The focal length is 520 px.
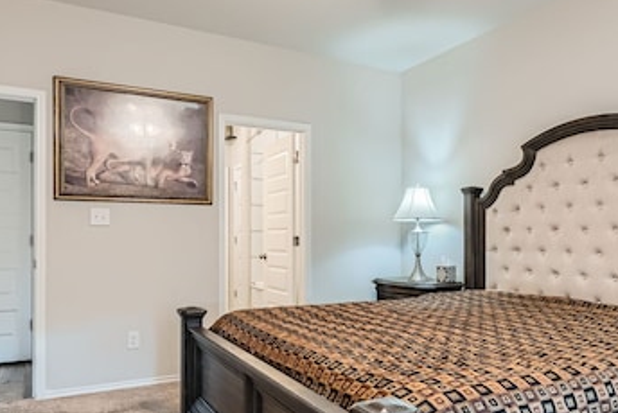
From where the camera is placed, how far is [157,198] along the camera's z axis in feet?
12.4

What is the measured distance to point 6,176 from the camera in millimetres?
4579

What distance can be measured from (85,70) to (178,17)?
2.39 feet

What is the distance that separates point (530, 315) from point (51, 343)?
295 centimetres

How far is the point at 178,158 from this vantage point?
3873mm

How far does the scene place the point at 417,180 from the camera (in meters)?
4.51

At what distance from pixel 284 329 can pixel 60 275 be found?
6.58ft

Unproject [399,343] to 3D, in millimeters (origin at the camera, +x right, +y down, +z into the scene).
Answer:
(337, 508, 1868)

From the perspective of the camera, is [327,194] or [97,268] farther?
[327,194]

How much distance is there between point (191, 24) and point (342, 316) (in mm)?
2489

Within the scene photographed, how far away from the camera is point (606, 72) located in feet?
9.81

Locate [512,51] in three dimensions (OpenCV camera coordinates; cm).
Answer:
(143, -108, 361)

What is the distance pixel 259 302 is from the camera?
548 cm

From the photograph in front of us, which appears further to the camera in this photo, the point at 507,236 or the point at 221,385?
the point at 507,236

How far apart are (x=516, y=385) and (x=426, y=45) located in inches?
129

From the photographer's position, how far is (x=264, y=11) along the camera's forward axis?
3.59 m

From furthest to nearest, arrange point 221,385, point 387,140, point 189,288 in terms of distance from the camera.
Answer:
point 387,140 → point 189,288 → point 221,385

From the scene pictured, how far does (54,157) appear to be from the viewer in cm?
351

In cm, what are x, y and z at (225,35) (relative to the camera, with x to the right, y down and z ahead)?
(-62, -128, 404)

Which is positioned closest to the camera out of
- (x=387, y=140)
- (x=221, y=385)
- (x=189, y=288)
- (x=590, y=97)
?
(x=221, y=385)

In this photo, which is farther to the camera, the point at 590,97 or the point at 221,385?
the point at 590,97

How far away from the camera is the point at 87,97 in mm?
3618

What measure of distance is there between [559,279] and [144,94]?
3.02 metres
